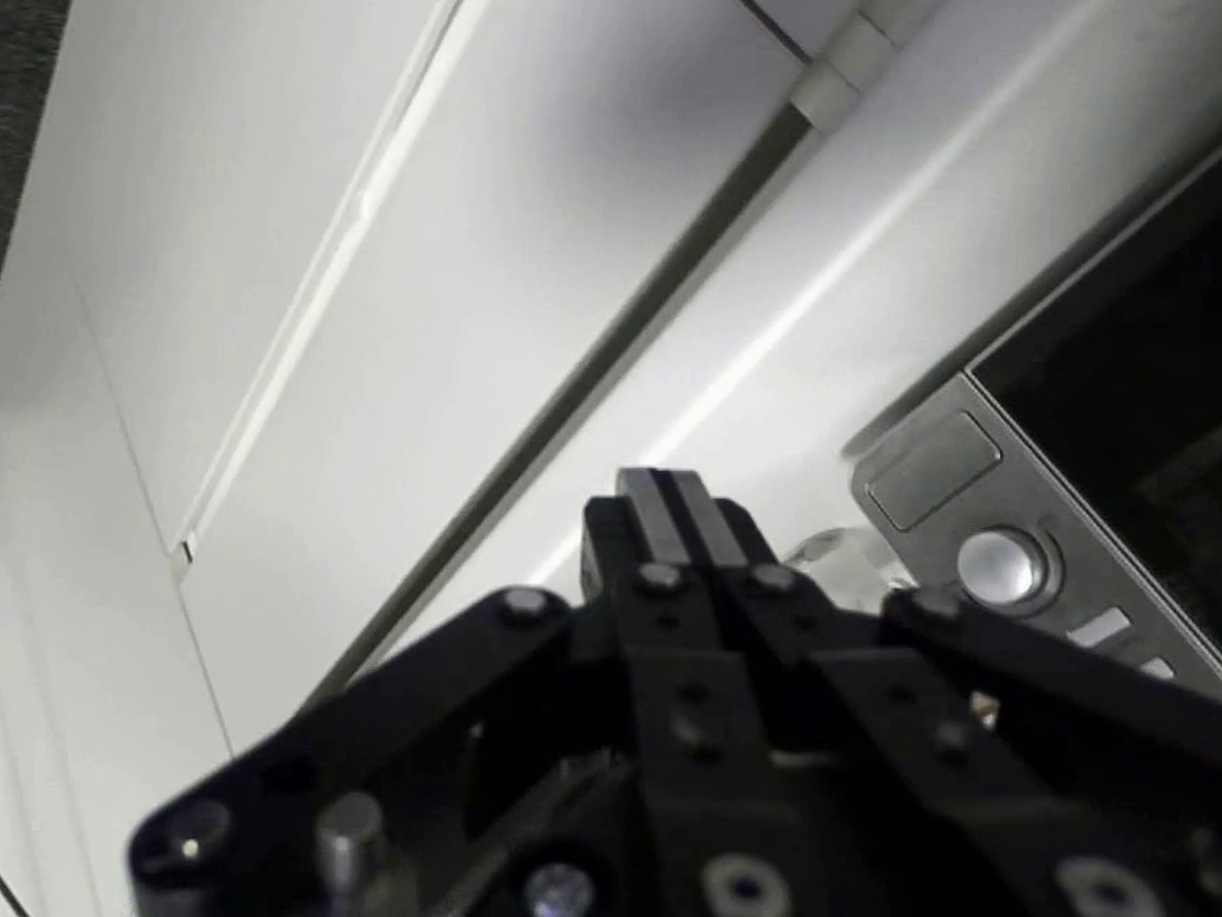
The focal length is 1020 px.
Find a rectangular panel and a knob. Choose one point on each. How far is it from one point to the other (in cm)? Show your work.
Rectangular panel: at (936, 470), depth: about 45.3 cm
Knob: at (1000, 568), depth: about 43.1 cm
Offset across the image: about 4.4 cm
Depth offset = 45.3 - 43.1 = 2.2 cm
Straight-line distance = sqrt(offset across the image^2 + depth offset^2) = sqrt(4.4^2 + 2.2^2) = 4.9 cm
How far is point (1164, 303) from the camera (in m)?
0.384
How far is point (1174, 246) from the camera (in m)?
0.384
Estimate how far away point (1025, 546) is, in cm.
42.2
